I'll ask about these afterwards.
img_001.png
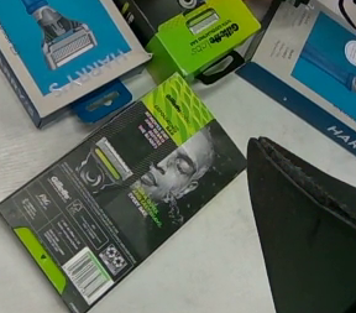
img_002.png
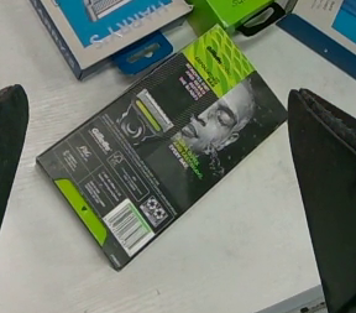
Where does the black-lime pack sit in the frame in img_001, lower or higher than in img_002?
lower

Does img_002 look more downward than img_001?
yes

